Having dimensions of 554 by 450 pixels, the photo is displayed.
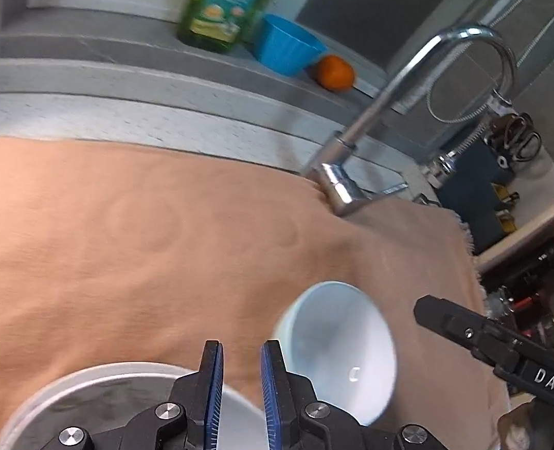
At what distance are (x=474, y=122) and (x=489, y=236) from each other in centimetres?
24.1

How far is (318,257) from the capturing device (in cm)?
32.8

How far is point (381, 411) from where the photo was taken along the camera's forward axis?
19.5cm

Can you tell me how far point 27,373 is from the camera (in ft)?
0.44

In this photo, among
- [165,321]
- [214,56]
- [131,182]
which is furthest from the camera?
[214,56]

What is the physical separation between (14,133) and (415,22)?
75.2cm

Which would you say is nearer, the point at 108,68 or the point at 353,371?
the point at 353,371

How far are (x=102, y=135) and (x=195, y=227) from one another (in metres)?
0.18

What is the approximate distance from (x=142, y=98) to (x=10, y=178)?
0.748 ft

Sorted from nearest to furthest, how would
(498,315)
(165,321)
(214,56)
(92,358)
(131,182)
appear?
(92,358)
(165,321)
(131,182)
(214,56)
(498,315)

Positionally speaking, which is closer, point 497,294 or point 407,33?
point 497,294

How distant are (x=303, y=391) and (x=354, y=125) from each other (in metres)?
0.33

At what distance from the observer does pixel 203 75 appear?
39.6 centimetres

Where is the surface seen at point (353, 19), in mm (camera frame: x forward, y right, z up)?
(510, 158, 404)

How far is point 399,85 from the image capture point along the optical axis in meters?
0.30

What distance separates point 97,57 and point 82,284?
303mm

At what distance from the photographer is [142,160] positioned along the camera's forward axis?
0.28 meters

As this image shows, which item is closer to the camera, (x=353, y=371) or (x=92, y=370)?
(x=92, y=370)

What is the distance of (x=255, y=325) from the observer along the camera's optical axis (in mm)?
244

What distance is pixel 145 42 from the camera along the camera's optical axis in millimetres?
333

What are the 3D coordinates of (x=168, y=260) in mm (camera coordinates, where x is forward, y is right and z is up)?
(237, -85, -27)

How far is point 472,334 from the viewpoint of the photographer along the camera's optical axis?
0.15 meters

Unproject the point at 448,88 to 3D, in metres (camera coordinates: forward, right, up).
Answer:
(0.589, 0.387, 0.315)
